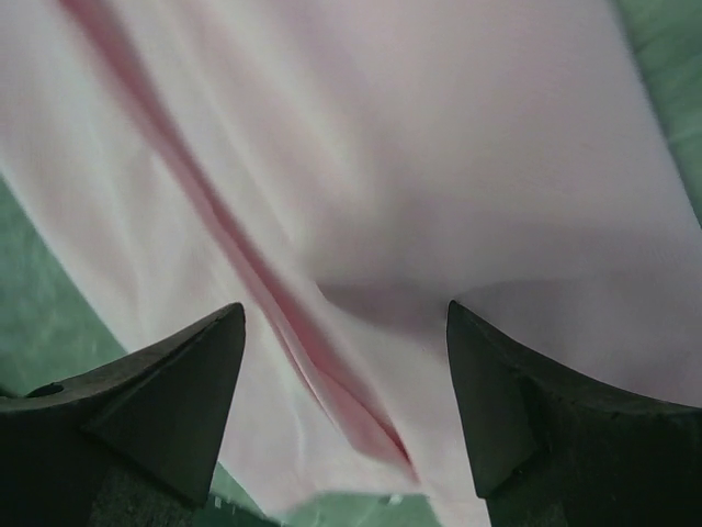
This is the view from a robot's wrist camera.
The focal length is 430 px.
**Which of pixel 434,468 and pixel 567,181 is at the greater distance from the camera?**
pixel 434,468

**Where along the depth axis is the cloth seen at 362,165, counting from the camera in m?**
about 0.137m

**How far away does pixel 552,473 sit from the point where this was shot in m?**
about 0.068m

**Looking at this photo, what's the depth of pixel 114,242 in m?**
about 0.208m

